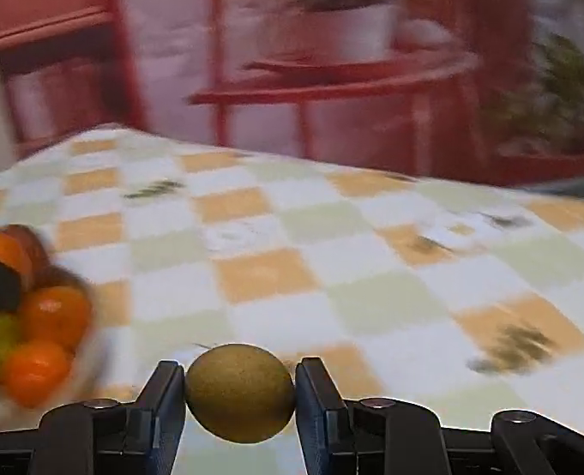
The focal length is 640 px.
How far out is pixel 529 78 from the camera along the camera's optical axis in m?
1.012

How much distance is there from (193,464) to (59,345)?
0.326ft

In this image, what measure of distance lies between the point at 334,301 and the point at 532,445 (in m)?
0.274

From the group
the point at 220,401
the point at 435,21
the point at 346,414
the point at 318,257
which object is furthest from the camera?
the point at 435,21

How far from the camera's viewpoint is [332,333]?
0.330 m

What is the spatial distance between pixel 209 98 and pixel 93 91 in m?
0.173

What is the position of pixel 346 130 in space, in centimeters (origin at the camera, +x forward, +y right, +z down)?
(99.1, 8.5, -16.6)

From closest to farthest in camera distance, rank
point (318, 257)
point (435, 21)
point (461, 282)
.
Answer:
point (461, 282), point (318, 257), point (435, 21)

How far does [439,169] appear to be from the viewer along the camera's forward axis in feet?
3.448

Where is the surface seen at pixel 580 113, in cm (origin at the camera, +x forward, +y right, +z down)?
(105.6, 52.4, -21.9)

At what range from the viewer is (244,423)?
137 millimetres

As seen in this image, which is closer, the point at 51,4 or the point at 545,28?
the point at 51,4

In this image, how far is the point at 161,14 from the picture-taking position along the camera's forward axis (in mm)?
857

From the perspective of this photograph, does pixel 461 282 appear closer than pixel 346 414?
No

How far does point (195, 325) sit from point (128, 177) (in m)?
0.259

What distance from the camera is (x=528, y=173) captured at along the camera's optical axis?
1092mm

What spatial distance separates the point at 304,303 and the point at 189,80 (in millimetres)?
631

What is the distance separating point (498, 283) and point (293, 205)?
177 millimetres

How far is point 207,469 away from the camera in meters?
0.253

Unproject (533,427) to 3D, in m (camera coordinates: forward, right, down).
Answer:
(0.089, 0.037, 0.029)

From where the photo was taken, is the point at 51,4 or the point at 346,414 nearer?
the point at 346,414

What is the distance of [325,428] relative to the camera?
0.108 metres

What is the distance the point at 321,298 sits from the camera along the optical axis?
360mm
